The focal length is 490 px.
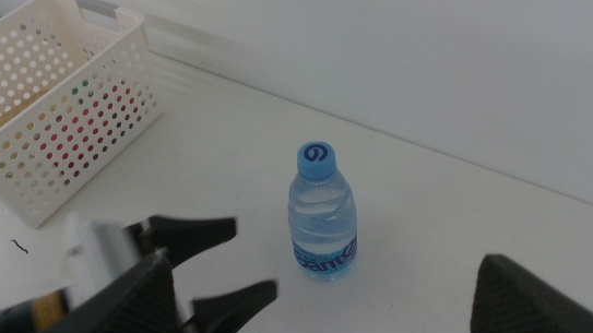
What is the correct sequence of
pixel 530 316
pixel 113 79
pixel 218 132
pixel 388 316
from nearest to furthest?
1. pixel 530 316
2. pixel 388 316
3. pixel 113 79
4. pixel 218 132

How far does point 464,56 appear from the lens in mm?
499

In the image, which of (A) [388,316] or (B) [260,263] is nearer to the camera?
(A) [388,316]

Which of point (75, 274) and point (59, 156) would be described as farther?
point (59, 156)

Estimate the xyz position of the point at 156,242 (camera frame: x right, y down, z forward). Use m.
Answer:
(-0.111, 0.061, 0.392)

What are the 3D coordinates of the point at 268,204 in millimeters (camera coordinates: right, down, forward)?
(-33, 45, 575)

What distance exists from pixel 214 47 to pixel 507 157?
0.411 meters

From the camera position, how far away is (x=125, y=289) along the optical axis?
0.096m

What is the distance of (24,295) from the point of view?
514mm

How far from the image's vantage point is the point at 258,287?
1.218ft

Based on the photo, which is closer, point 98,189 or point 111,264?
point 111,264

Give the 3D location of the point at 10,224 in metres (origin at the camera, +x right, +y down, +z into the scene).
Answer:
(-0.336, 0.068, 0.578)

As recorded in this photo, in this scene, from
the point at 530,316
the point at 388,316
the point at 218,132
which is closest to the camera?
the point at 530,316

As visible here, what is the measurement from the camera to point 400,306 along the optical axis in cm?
48.0

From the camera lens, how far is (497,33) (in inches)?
18.27

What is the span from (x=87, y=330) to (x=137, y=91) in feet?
1.923

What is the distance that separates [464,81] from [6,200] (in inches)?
19.38

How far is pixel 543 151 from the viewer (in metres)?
0.530

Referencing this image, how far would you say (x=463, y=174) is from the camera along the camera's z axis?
584mm

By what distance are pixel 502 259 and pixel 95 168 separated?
23.06 inches

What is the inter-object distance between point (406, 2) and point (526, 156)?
0.710ft

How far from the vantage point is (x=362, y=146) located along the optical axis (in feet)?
2.048
